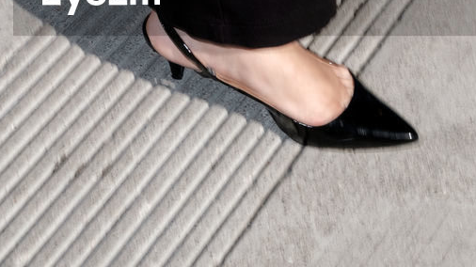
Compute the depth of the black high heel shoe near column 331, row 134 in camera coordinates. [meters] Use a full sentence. In this image, the depth of the black high heel shoe near column 331, row 134 is roughly 0.955 m.
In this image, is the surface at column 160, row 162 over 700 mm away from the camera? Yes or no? Yes.
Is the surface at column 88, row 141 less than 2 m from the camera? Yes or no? Yes.
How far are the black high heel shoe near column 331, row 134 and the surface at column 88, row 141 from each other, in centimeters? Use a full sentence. The distance separating the black high heel shoe near column 331, row 134 and the surface at column 88, row 141 is roughly 20.9 cm.
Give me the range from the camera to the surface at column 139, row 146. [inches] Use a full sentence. The estimated depth of the surface at column 139, row 146 from the camera is 38.4 in.
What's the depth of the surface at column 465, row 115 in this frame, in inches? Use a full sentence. Relative to the camera, the surface at column 465, row 115 sits at a depth of 39.5 in.
